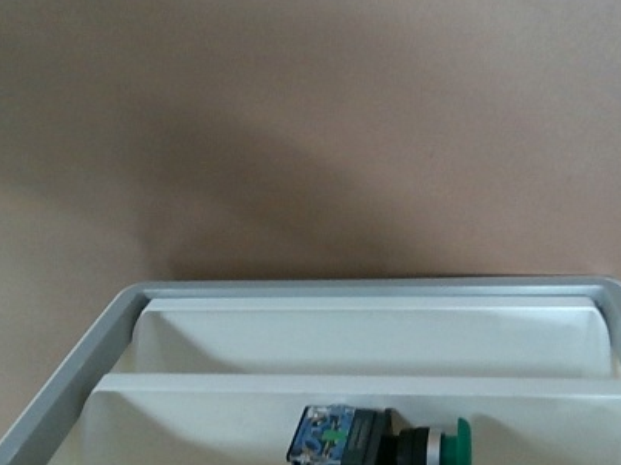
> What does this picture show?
A push-button-like component with a green cap and a blue patterned end rests in a white, ridged tray with a grey rim, set against a plain brownish surface.
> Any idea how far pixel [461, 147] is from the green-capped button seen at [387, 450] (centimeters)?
15.0 centimetres.
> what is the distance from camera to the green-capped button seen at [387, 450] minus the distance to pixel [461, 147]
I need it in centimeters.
-4.4 centimetres.
